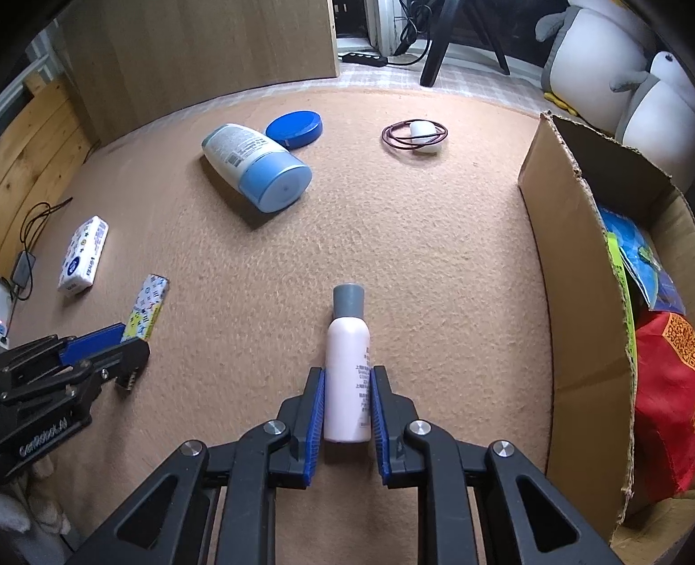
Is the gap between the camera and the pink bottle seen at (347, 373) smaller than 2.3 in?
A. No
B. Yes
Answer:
A
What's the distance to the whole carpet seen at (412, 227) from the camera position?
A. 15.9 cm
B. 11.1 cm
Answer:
A
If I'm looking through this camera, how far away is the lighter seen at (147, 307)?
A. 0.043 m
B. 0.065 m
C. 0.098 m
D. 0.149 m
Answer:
D
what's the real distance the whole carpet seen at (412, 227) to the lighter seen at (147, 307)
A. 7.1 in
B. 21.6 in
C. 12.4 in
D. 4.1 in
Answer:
A
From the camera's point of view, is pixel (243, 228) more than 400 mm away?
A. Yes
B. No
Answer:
B
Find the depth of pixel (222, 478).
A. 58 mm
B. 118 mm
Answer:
A
